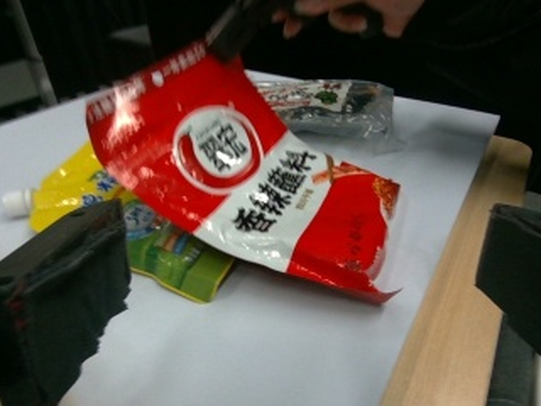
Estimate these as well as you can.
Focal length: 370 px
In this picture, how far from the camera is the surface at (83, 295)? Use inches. approx. 2.8 in
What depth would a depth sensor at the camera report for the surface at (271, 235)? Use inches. approx. 9.1 in
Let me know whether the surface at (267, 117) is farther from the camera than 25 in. no
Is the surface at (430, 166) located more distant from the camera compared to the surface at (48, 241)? yes
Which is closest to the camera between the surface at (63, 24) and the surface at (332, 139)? the surface at (332, 139)
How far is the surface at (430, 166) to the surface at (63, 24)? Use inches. approx. 90.8 in
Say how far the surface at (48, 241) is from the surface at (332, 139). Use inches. approx. 13.7 in
